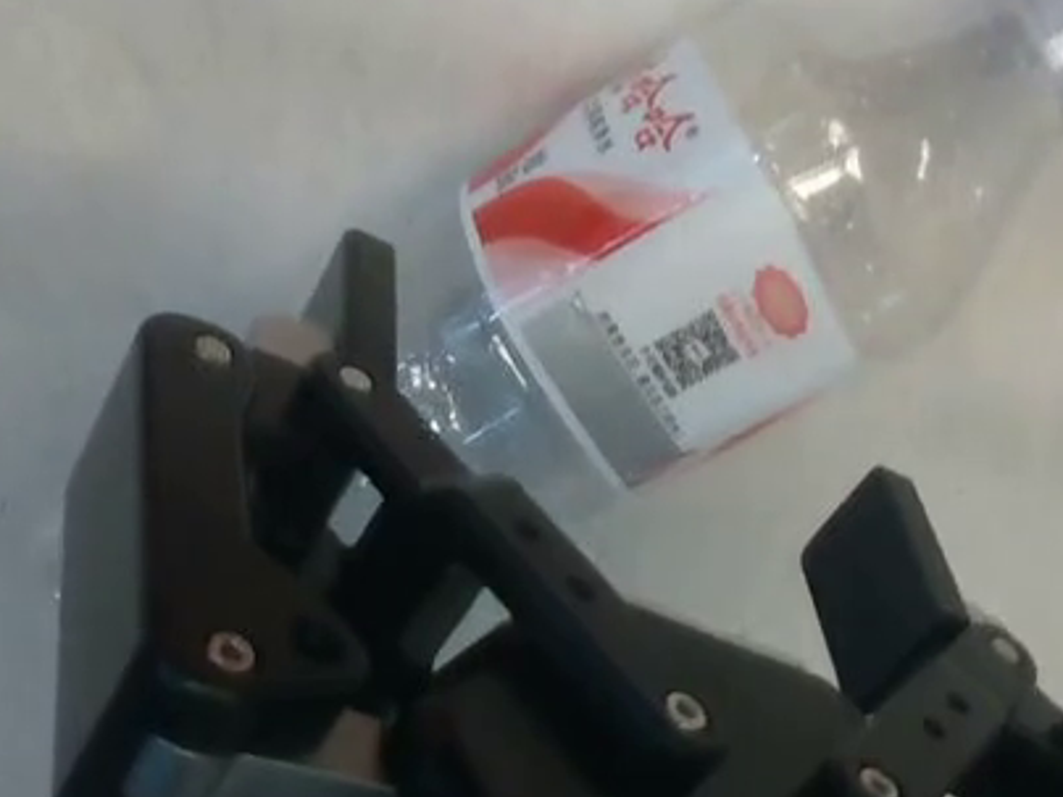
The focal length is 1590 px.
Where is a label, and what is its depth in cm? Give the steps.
Pixel: (643, 259)
Edge pixels: (562, 119), (741, 432)
Span in pixels = √((741 - 562)² + (432 - 119)²) = 361 px
Physical span ≈ 6.5 cm
Depth = focal length × physical span / span in pixels = 1590 × 6.5 / 361 = 28.6 cm
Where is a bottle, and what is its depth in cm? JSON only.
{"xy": [748, 224], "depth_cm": 26.1}
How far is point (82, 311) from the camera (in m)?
0.34
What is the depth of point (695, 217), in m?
0.26
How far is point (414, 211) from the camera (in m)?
0.32
